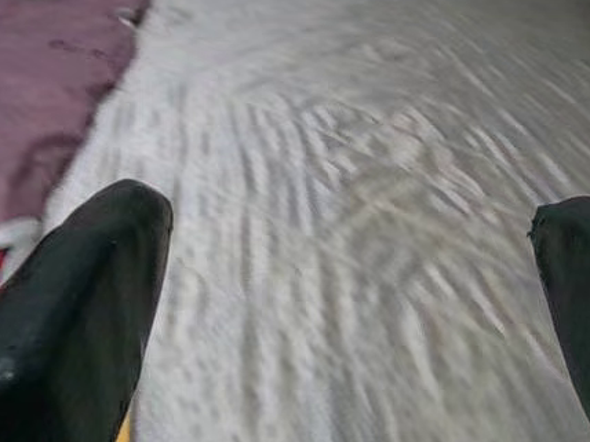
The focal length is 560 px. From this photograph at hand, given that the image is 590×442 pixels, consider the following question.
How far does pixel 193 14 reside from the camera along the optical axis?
1.038 metres

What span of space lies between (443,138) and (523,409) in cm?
40.6

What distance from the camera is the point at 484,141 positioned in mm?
744

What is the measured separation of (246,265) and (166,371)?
0.129 metres

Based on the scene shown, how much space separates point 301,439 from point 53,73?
57.9 centimetres

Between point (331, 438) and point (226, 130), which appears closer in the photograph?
point (331, 438)

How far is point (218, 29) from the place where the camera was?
98.5cm

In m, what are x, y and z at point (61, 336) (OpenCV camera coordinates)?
(-0.025, 0.012, 0.062)

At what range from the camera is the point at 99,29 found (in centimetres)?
85.8

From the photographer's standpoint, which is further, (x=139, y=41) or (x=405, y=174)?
(x=139, y=41)

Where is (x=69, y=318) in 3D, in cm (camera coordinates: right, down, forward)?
(-2.5, 1.1, 6.4)

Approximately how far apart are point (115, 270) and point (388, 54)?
95.7 cm

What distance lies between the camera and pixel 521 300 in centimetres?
51.1

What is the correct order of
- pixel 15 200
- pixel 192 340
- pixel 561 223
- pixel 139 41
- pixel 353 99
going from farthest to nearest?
pixel 139 41 > pixel 353 99 > pixel 15 200 > pixel 192 340 > pixel 561 223

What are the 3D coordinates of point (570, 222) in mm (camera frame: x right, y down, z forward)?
(45, 0, 90)

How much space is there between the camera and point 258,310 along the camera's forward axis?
1.571 ft

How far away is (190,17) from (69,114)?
1.489ft

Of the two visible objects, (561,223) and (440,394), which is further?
(440,394)

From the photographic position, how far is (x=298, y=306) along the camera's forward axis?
1.595ft

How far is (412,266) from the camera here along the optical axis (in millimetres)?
537

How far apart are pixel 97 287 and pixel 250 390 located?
36.8 centimetres

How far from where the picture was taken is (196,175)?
2.057 feet

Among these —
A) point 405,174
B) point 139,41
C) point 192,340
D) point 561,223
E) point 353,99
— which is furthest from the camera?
point 139,41
